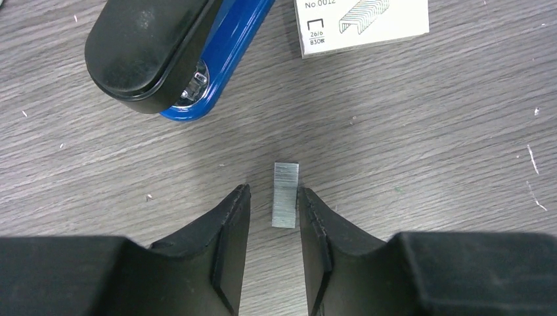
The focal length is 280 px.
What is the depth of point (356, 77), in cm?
14.3
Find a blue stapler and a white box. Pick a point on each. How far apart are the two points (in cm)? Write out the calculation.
Blue stapler: pixel (167, 45), depth ~ 8.6 cm
White box: pixel (341, 24), depth ~ 12.4 cm
Gap in the image plane ~ 6.6 cm
Depth gap = 12.4 - 8.6 = 3.8 cm
Distance = sqrt(gap in the image plane**2 + depth gap**2) = sqrt(6.6**2 + 3.8**2) = 7.6 cm
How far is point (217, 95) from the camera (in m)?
0.14
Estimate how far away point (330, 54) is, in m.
0.14
